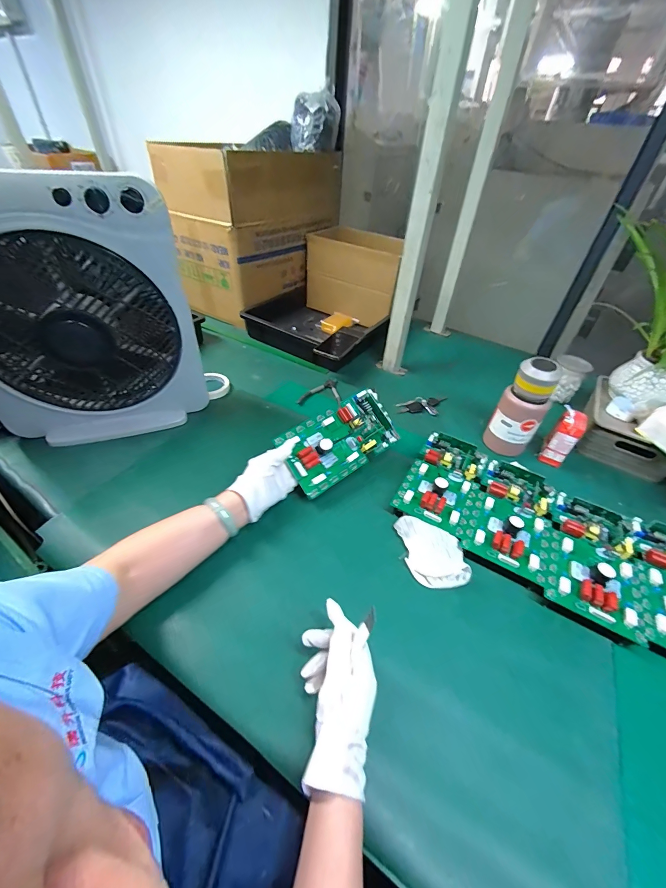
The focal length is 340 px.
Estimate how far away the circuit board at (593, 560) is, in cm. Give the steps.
Opposite edges: (558, 494), (646, 645)
True size ≈ 27.0 cm
Size in the image = sqrt((646 - 558)^2 + (645 - 494)^2) = 175 px
Depth = focal length * true size / size in the image = 340 * 27.0 / 175 = 52.5 cm
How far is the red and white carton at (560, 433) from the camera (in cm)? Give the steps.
Opposite edges: (580, 411), (547, 464)
True size ≈ 13.1 cm
Size in the image = sqrt((580 - 547)^2 + (464 - 411)^2) = 62 px
Depth = focal length * true size / size in the image = 340 * 13.1 / 62 = 71.8 cm
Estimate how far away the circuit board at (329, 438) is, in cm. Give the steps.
Opposite edges: (291, 470), (386, 411)
True size ≈ 20.8 cm
Size in the image = sqrt((386 - 291)^2 + (470 - 411)^2) = 112 px
Depth = focal length * true size / size in the image = 340 * 20.8 / 112 = 63.1 cm
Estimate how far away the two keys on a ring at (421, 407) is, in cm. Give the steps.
Opposite edges: (396, 408), (445, 399)
True size ≈ 12.6 cm
Size in the image = sqrt((445 - 396)^2 + (408 - 399)^2) = 50 px
Depth = focal length * true size / size in the image = 340 * 12.6 / 50 = 85.7 cm
